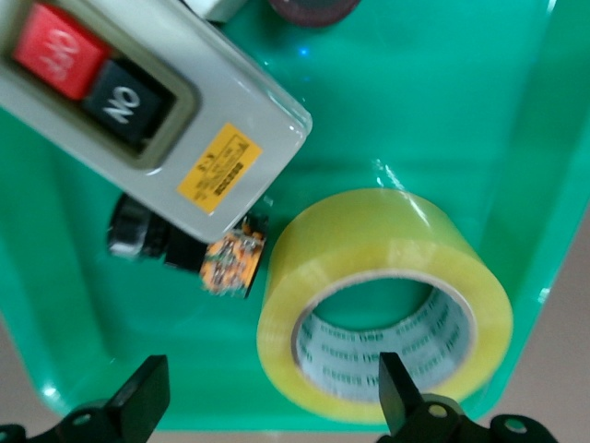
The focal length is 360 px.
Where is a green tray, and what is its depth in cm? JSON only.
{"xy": [454, 101], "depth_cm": 15.2}
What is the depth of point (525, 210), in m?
0.162
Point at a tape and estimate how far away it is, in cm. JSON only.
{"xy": [363, 235], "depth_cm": 13.6}
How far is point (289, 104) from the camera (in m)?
0.118
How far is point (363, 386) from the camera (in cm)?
18.6
